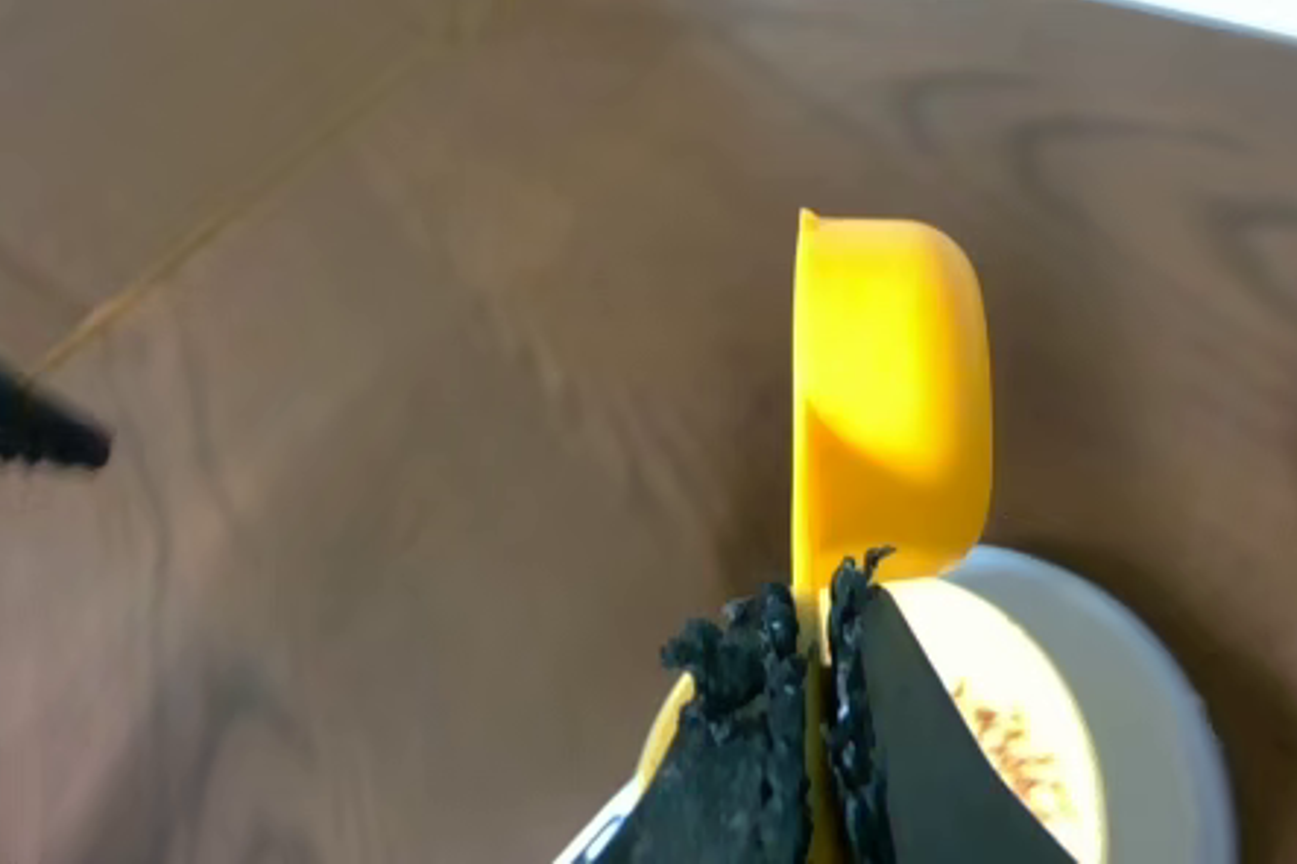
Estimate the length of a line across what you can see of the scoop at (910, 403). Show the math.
Real span ≈ 3.0 cm
Endpoints: (796, 402), (992, 404)
Span in pixels = √((992 - 796)² + (404 - 402)²) = 196 px
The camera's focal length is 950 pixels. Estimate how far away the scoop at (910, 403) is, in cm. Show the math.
Distance = focal length · real span / span in pixels = 950 · 3.0 / 196 = 14.5 cm
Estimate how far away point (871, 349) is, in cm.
13.7
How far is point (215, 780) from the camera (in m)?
0.43
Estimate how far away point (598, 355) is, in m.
0.50
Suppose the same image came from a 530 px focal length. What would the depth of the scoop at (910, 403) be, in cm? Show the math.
Distance = focal length · real span / span in pixels = 530 · 3.0 / 196 = 8.1 cm
